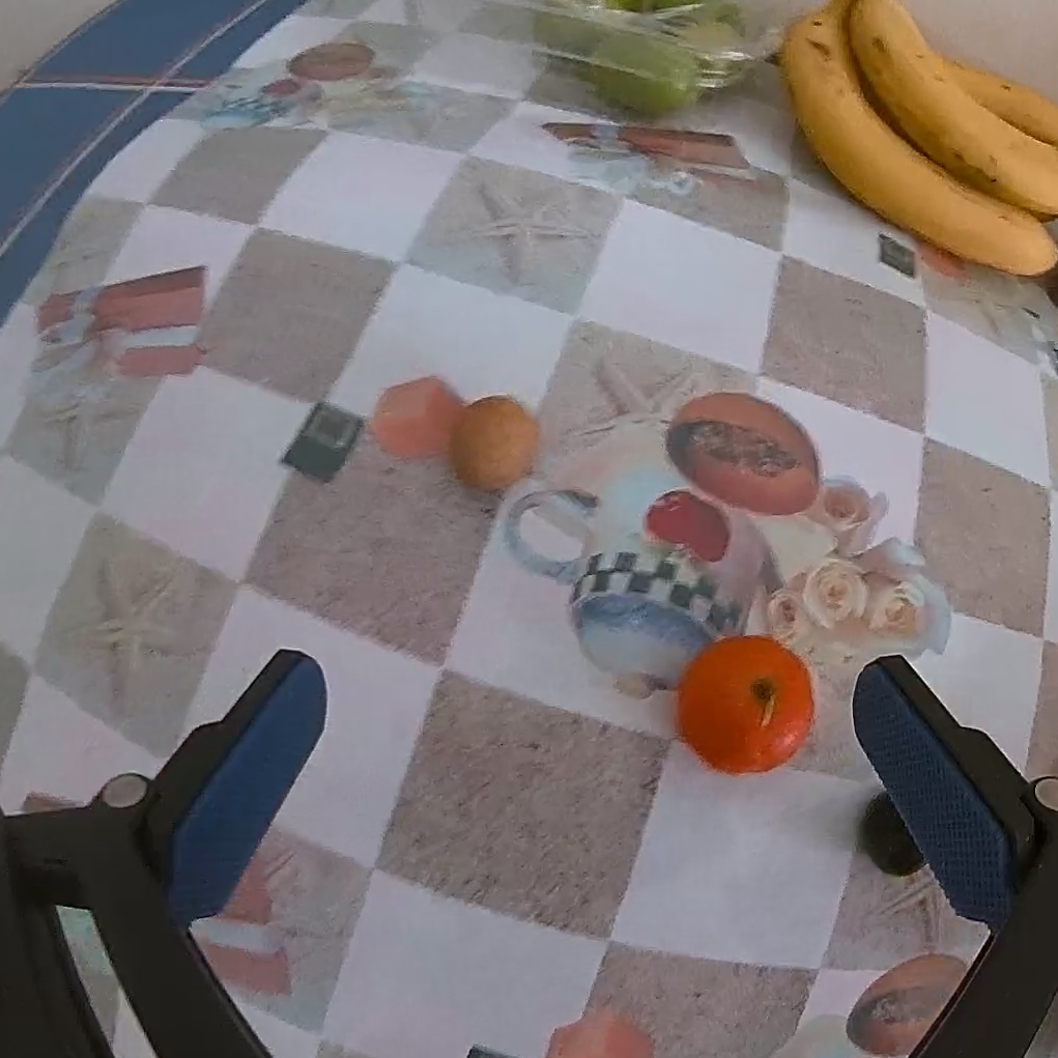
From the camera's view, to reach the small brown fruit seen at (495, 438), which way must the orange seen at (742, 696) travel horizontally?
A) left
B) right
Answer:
A
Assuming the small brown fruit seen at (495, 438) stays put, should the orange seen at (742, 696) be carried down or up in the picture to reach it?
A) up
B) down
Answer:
A
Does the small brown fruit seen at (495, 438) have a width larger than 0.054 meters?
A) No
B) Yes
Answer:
A
